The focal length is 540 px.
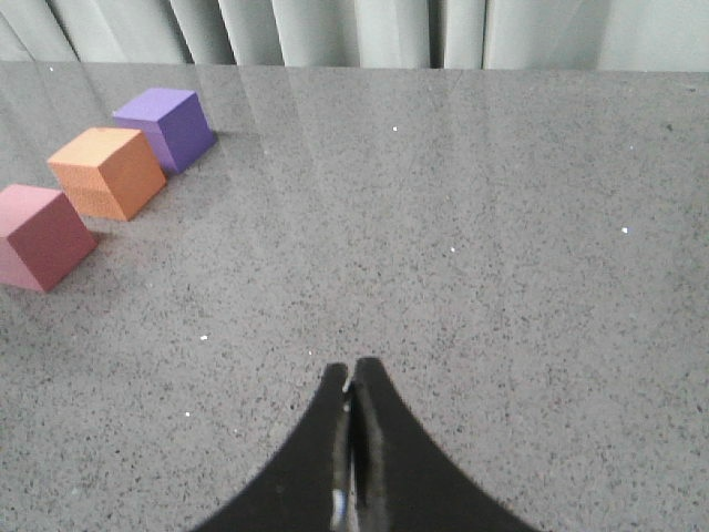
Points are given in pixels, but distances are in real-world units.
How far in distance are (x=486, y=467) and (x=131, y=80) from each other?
0.683m

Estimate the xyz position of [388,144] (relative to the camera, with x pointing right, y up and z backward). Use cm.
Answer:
(3.6, 10.4, -52.3)

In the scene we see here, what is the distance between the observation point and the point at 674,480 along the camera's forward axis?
0.853ft

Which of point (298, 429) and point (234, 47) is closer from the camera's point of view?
point (298, 429)

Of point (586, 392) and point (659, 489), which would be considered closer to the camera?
point (659, 489)

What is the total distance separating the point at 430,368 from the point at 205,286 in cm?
18.4

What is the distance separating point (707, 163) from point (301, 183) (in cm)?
33.1

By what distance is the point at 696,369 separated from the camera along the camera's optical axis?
301 mm

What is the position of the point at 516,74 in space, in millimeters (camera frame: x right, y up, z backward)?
(178, 191, -589)

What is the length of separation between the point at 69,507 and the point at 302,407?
134 millimetres

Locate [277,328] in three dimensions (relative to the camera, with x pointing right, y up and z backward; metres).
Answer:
(-0.050, -0.051, -0.370)

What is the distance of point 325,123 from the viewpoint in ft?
1.884

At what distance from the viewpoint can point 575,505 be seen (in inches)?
10.18

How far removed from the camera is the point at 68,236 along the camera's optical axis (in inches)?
17.48

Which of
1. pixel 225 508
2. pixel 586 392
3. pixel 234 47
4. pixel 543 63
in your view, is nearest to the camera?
pixel 225 508

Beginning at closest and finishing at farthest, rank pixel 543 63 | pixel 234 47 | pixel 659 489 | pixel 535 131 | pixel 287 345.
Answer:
1. pixel 659 489
2. pixel 287 345
3. pixel 535 131
4. pixel 543 63
5. pixel 234 47

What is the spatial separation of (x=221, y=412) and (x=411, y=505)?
11.09 inches

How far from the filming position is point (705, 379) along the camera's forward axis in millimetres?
296

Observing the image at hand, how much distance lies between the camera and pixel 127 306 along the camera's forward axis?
16.13 inches

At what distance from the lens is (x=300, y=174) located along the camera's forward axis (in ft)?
1.669

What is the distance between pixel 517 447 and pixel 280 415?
0.132 meters

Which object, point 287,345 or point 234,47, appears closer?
point 287,345

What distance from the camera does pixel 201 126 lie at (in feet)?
1.822
